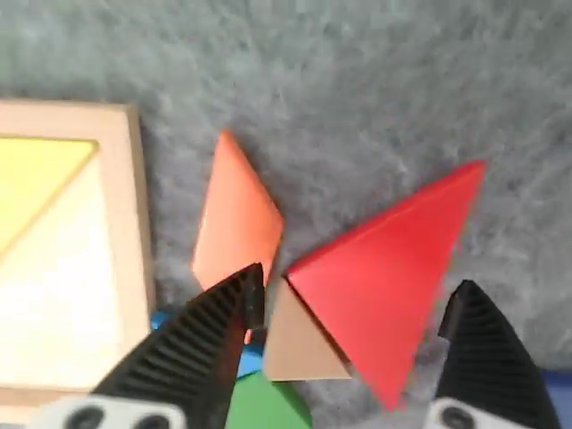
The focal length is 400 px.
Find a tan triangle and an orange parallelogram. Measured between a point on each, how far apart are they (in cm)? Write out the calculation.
Tan triangle: pixel (300, 345), depth ≈ 14.8 cm
Orange parallelogram: pixel (235, 224), depth ≈ 13.2 cm
Offset in the image plane ≈ 5.0 cm
Depth offset = 14.8 - 13.2 = 1.6 cm
Total distance = √(offset in the image plane² + depth offset²) = √(5.0² + 1.6²) = 5.2 cm
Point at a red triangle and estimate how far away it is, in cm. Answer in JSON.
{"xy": [385, 264], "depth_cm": 13.5}
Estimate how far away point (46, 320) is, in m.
0.152
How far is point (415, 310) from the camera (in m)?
0.141
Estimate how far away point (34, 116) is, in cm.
12.1
